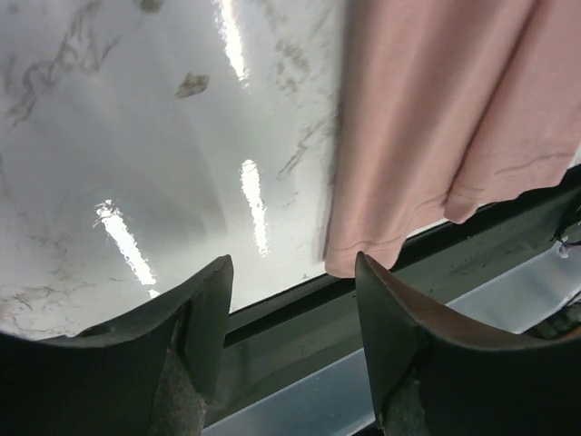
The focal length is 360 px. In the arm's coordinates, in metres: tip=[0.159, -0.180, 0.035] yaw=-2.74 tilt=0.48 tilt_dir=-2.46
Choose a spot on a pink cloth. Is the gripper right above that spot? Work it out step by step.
Pink cloth: at (468, 129)
Going straight down, the gripper lands at: (264, 221)
Error right in the picture ≈ 0.115 m
Error up in the picture ≈ 0.023 m
Picture right, in the arm's axes = (cos(yaw), sin(yaw)) = (cos(-2.74), sin(-2.74)) = (-0.920, -0.391)
Picture up, in the arm's axes = (-sin(yaw), cos(yaw)) = (0.391, -0.920)
Move = error right × picture right + error up × picture up = 0.115 × (-0.920, -0.391) + 0.023 × (0.391, -0.920) = (-0.097, -0.066) m
New position = tip + move = (0.159, -0.180) + (-0.097, -0.066) = (0.062, -0.246) m
Distance to move = √((-0.097)² + (-0.066)²) = 0.117 m
Lined up (within 0.02 m)? 0.117 ≥ 0.02, so no
